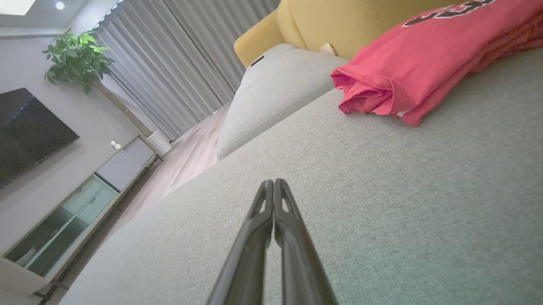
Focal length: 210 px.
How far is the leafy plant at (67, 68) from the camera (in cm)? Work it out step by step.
Actual size ≈ 76.7 cm
Edges: (51, 83), (96, 44)
Size in pixels = √((96 - 51)² + (83 - 44)²) = 60 px
Depth = focal length × actual size / size in pixels = 210 × 76.7 / 60 = 268.4 cm
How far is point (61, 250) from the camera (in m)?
1.64
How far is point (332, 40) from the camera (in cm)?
82.6
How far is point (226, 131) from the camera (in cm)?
75.7
